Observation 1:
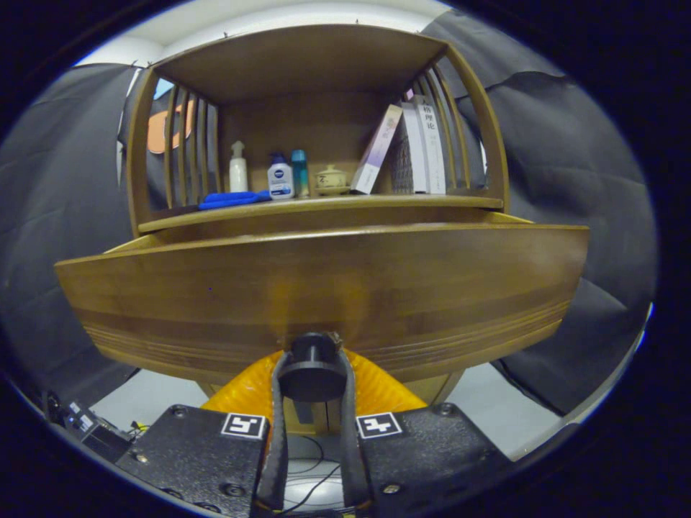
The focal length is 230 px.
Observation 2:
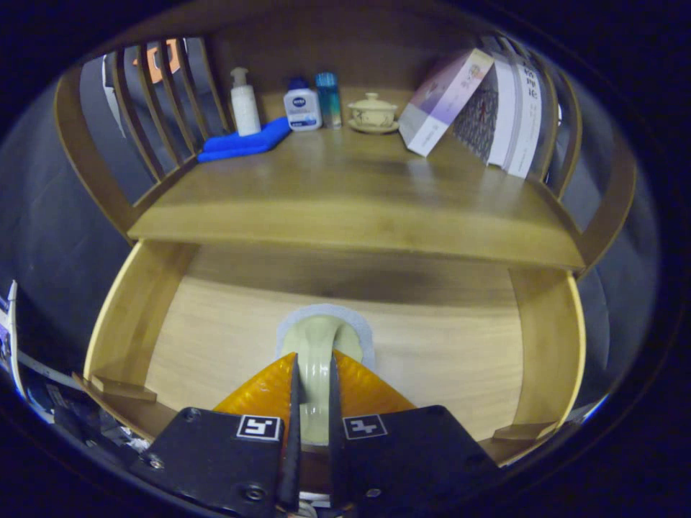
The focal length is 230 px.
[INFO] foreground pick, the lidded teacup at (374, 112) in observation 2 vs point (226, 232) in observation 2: Point (226, 232) in observation 2
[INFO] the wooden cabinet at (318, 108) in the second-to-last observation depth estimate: 52.6 centimeters
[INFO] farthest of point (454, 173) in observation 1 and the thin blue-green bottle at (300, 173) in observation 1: The thin blue-green bottle at (300, 173) in observation 1
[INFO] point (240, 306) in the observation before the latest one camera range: 12.6 centimeters
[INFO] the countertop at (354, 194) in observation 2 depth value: 21.0 centimeters
